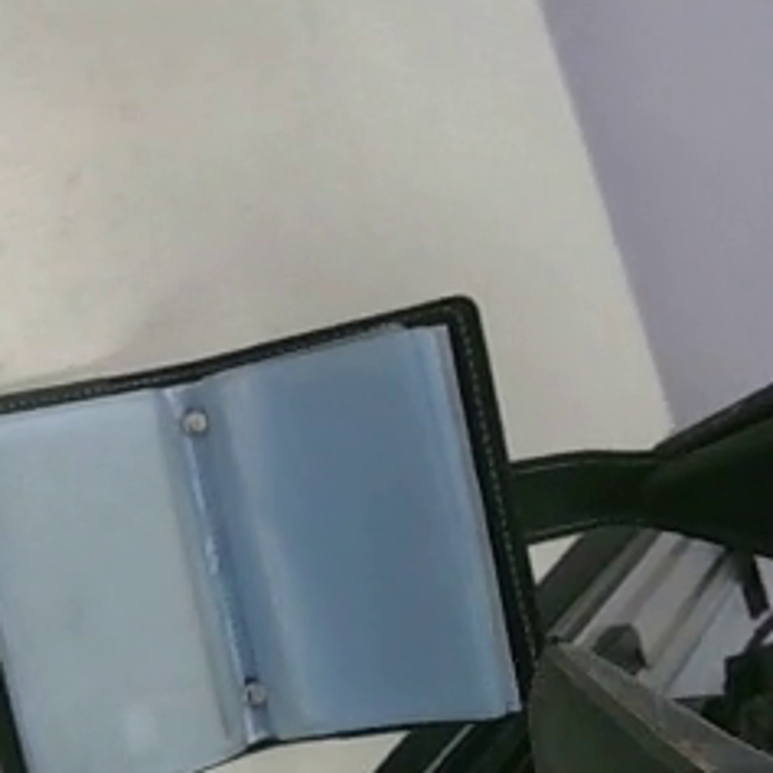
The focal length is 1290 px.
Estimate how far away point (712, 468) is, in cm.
27.7
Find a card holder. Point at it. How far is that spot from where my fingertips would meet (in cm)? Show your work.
Where the fingertips would meet: pixel (181, 668), depth ~ 14.9 cm
Card holder: pixel (213, 562), depth ~ 34.9 cm
Ahead = object depth - fingertip depth = 34.9 - 14.9 = 20.0 cm
Right of the fingertips ~ 0.2 cm
Down from the fingertips ~ -0.6 cm
Total distance = sqrt(ahead**2 + right**2 + down**2) = sqrt(20.0**2 + 0.2**2 + (-0.6)**2) = 20.0 cm
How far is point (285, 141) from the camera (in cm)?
45.2
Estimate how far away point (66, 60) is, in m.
0.365
